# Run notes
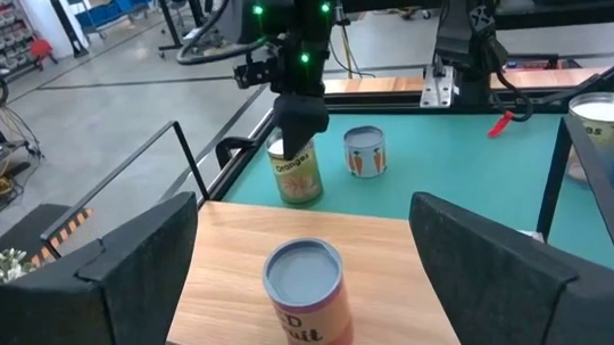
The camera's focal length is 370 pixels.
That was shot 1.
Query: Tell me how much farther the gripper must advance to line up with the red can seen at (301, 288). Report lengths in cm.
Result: 13.7 cm
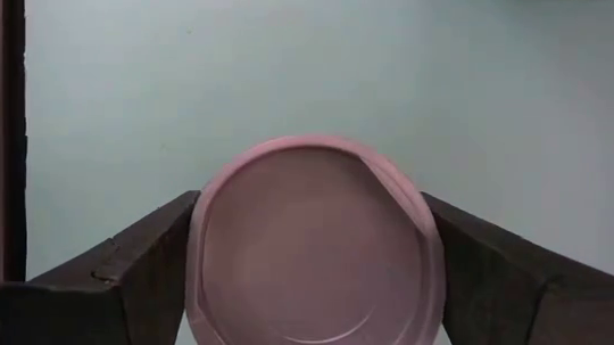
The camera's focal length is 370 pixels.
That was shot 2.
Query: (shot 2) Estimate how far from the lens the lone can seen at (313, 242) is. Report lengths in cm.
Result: 8.9 cm
